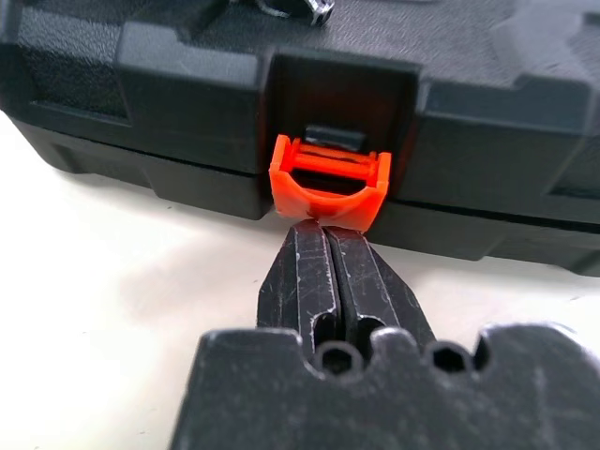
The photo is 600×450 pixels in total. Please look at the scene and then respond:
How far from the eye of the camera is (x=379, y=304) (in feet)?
0.21

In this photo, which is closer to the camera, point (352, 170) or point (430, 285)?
point (352, 170)

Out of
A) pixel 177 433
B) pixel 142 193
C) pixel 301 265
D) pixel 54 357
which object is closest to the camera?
pixel 177 433

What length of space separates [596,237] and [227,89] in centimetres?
10.1

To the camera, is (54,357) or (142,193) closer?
(54,357)

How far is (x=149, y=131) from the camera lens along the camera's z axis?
0.310 feet

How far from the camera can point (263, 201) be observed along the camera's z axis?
0.383 feet

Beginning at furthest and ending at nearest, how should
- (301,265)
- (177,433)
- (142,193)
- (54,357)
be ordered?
(142,193), (54,357), (301,265), (177,433)

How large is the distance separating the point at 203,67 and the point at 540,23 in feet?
0.27

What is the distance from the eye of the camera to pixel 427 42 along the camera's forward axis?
0.275 feet

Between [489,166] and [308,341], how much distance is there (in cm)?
5.6

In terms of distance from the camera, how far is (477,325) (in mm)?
108

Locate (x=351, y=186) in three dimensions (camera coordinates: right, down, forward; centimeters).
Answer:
(1.3, -0.9, 8.8)

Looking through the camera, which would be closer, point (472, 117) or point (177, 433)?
point (177, 433)

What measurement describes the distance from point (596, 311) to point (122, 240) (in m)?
0.15

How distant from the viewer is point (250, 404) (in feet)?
0.14

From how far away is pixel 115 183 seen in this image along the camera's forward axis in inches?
5.40

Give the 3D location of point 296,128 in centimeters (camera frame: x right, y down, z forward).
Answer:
(0.1, -2.2, 8.7)

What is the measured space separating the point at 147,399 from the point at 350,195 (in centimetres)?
7.3

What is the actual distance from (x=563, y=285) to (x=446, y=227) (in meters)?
0.05

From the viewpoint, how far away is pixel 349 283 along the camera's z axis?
67 millimetres

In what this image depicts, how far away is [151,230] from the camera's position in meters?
0.12

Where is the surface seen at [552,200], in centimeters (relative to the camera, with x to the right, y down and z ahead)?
(6.0, -0.5, 8.5)
